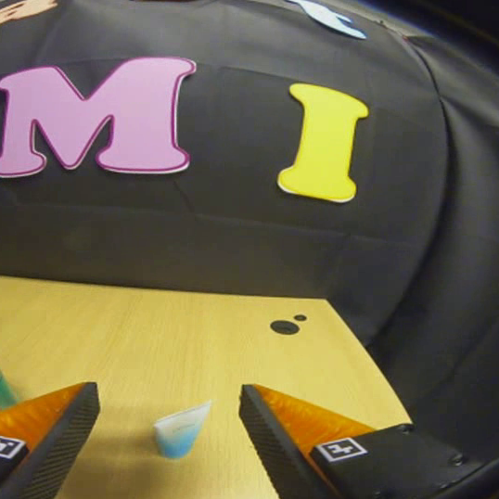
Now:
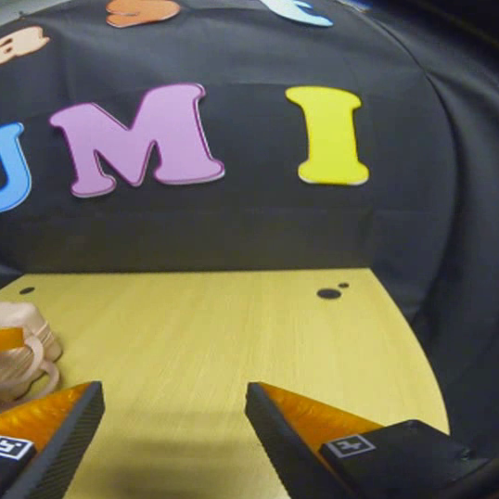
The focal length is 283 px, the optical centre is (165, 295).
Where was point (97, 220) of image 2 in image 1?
[17, 209]
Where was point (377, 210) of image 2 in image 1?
[352, 234]
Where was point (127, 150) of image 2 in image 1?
[73, 124]
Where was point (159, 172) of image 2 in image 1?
[105, 156]
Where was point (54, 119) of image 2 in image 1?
[3, 81]
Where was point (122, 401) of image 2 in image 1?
hidden
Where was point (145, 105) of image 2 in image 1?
[116, 74]
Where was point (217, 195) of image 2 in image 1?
[171, 193]
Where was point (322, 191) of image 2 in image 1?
[297, 204]
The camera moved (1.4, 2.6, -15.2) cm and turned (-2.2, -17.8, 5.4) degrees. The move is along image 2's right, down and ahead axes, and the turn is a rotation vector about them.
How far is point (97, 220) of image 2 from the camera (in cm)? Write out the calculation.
Match in image 1: (17, 209)
Lens distortion: too large to triangulate
Depth by eye ≈ 71.0 cm
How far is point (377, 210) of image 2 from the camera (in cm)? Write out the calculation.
Match in image 1: (352, 234)
Lens distortion: too large to triangulate
Depth by eye ≈ 50.2 cm
